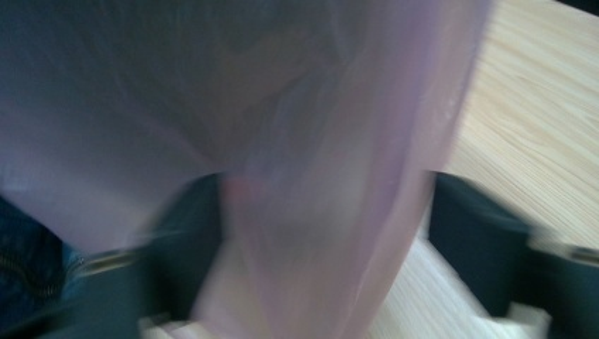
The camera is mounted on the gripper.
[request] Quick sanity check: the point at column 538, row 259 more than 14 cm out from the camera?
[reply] no
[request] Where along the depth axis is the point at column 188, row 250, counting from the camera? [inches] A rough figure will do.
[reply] Maybe 3 in.
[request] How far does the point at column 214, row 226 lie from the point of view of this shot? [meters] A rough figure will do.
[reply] Roughly 0.09 m from the viewpoint.
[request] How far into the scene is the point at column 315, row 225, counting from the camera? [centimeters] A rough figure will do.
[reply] Depth: 22 cm.
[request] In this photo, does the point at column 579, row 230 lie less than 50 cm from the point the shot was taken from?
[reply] yes
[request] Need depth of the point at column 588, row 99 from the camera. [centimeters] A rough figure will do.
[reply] Roughly 29 cm from the viewpoint.
